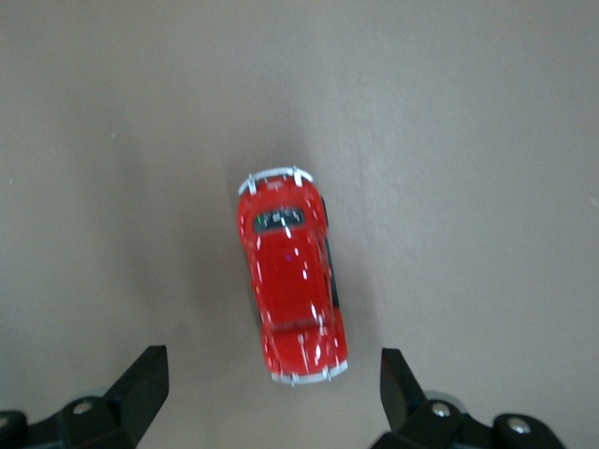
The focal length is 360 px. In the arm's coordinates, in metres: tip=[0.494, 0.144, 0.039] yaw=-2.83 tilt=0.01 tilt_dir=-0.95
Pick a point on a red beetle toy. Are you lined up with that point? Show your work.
Red beetle toy: at (290, 291)
Spot straight below the gripper: (279, 343)
Error right in the image ≈ 0.005 m
Error up in the image ≈ 0.027 m
Image right, in the arm's axes = (cos(yaw), sin(yaw)) = (cos(-2.83), sin(-2.83)) = (-0.952, -0.307)
Image up, in the arm's axes = (-sin(yaw), cos(yaw)) = (0.307, -0.952)
Move = error right * image right + error up * image up = 0.005 * (-0.952, -0.307) + 0.027 * (0.307, -0.952) = (0.004, -0.027) m
Goal = tip + move = (0.494, 0.144) + (0.004, -0.027) = (0.498, 0.117) m
Distance to move = sqrt(0.004^2 + (-0.027)^2) = 0.027 m
Lined up (within 0.02 m)? 0.027 >= 0.02, so no
